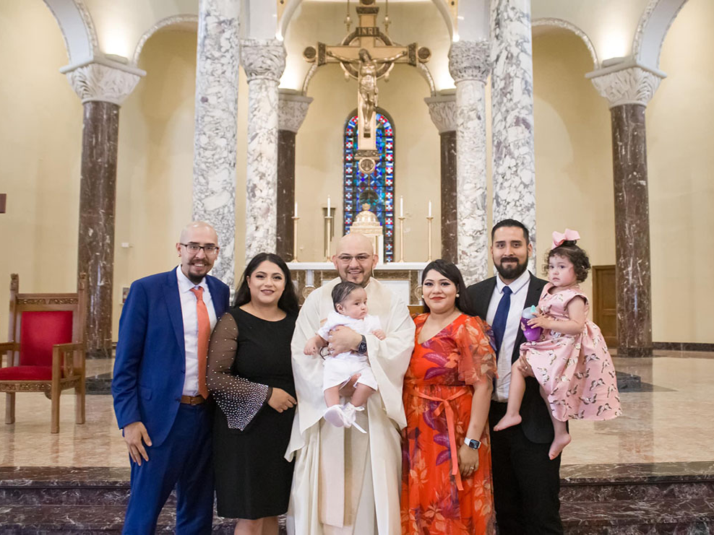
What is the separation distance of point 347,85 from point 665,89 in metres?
7.17

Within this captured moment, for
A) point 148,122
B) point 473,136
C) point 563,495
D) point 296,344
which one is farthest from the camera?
point 148,122

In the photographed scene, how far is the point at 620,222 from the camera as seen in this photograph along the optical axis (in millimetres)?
11714

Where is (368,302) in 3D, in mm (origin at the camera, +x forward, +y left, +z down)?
(2941, -51, 157)

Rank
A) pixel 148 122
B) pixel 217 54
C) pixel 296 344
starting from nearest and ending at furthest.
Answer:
pixel 296 344 < pixel 217 54 < pixel 148 122

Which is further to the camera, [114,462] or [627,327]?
[627,327]

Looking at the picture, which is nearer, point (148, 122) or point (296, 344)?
point (296, 344)

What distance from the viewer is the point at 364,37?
1151 centimetres

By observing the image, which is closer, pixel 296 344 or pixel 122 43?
pixel 296 344

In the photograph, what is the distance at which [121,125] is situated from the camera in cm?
1345

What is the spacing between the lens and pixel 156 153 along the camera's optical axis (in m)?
14.3

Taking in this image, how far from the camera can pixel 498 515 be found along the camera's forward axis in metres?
2.99

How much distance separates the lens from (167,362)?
2.86 m

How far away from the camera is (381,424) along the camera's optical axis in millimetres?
2742

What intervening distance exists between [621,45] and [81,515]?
11.7 m

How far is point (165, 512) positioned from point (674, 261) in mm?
12423

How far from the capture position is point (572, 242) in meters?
2.90

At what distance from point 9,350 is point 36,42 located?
27.3 ft

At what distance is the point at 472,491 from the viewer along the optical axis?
8.95 feet

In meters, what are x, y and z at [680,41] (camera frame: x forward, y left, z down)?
(13.69, -6.84, -4.78)

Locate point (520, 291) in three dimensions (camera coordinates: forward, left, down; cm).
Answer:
(305, -77, 11)

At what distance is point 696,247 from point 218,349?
42.1ft

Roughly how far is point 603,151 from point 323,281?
8.54 meters
